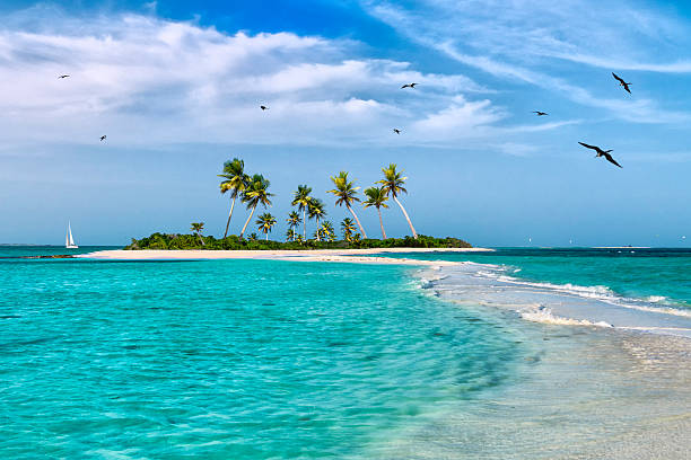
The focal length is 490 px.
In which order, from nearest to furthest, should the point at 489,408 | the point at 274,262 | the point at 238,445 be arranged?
the point at 238,445, the point at 489,408, the point at 274,262

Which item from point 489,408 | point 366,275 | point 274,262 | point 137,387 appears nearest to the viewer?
point 489,408

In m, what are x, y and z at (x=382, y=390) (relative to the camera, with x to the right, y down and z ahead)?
(0.49, 2.17, 6.59)

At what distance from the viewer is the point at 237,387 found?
673 centimetres

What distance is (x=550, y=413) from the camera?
5.48 metres

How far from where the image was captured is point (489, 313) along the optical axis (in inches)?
547

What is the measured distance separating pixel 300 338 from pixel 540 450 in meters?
6.56

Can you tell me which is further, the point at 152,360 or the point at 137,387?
the point at 152,360

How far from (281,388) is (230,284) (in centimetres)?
1965

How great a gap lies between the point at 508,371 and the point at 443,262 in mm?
46225

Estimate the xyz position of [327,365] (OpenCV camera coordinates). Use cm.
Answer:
(-29, 223, 802)

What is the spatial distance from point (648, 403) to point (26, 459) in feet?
21.5

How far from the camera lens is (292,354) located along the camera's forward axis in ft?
29.2

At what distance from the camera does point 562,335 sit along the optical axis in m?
10.4

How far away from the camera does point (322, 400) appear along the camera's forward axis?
6.14m

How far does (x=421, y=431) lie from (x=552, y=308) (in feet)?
36.9

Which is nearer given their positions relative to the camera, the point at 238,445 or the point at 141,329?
the point at 238,445

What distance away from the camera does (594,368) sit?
756 cm

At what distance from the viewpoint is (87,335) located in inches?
425

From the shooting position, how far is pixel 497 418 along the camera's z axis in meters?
5.37

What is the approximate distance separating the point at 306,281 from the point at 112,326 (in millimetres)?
15762

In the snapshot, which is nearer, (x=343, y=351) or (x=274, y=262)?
(x=343, y=351)

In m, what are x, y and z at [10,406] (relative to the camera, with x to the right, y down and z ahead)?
(-4.05, 2.14, 5.91)
